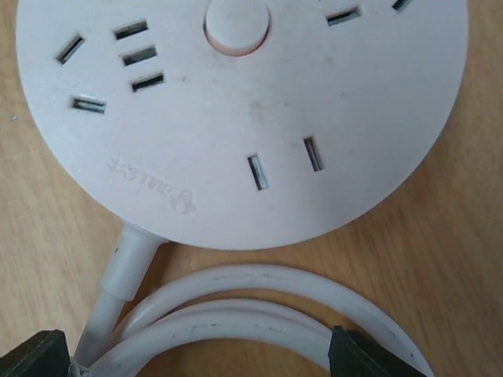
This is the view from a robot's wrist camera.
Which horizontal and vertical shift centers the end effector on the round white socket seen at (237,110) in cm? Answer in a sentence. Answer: The alignment correction needed for the round white socket seen at (237,110) in the gripper frame is 0.8 centimeters right and 5.4 centimeters up.
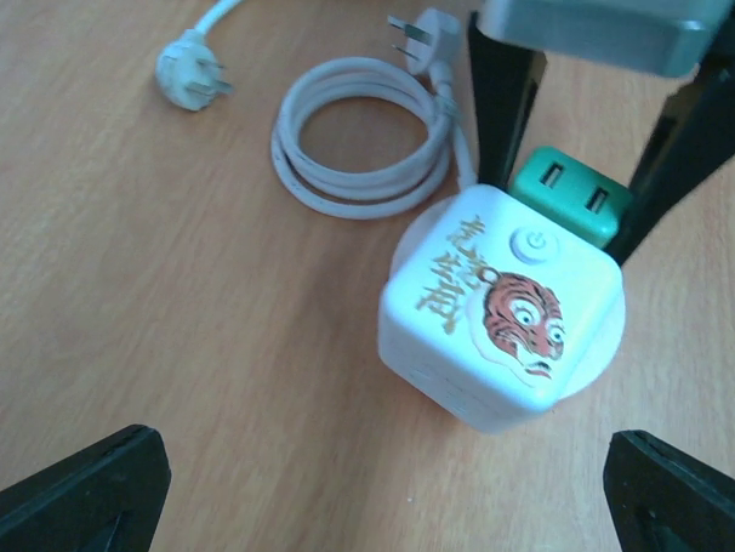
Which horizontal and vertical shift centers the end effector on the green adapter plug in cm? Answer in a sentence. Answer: The alignment correction needed for the green adapter plug in the gripper frame is 5.7 centimeters right and 3.2 centimeters up.
